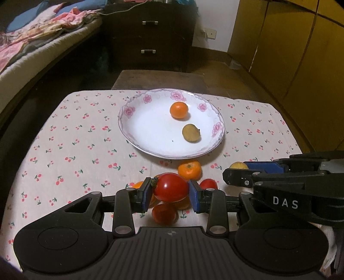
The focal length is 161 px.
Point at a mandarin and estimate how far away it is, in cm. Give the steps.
Location: (189, 169)
Endpoints: (177, 170), (201, 170)
Size in pixels = 201 − 177 = 24 px
Actual size ≈ 3.5 cm
Distance = focal length × actual size / size in pixels = 161 × 3.5 / 24 = 23.5 cm
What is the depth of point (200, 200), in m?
0.106
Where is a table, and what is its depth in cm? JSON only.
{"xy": [70, 138], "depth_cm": 25.5}
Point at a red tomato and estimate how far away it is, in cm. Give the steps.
Location: (170, 187)
Endpoints: (168, 203), (176, 173)
Size in pixels = √((176 − 168)² + (203 − 173)²) = 31 px
Actual size ≈ 2.8 cm
Distance = focal length × actual size / size in pixels = 161 × 2.8 / 31 = 14.5 cm
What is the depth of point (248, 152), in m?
0.280
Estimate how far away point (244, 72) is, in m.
1.063
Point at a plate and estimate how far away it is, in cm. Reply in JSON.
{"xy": [133, 120], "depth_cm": 28.4}
